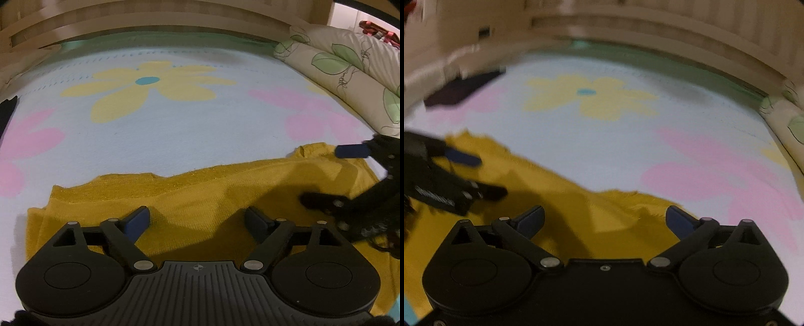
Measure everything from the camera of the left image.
From where the picture was taken, the mustard-yellow knitted garment at (174, 190) is about 14.4 cm away.
From where the picture was taken, the pale blue flowered bedspread at (174, 130) is about 21.7 cm away.
From where the picture was taken, the surface at (263, 76) is about 40.3 cm away.
From where the picture was taken, the surface at (52, 232) is about 10.3 cm away.
From where the picture was taken, the surface at (283, 247) is about 7.4 cm away.
From where the picture was taken, the surface at (110, 101) is about 25.3 cm away.
The image puts the surface at (225, 253) at a depth of 11.9 cm.
The distance separating the mustard-yellow knitted garment at (174, 190) and the pale blue flowered bedspread at (174, 130) is roughly 9.6 cm.
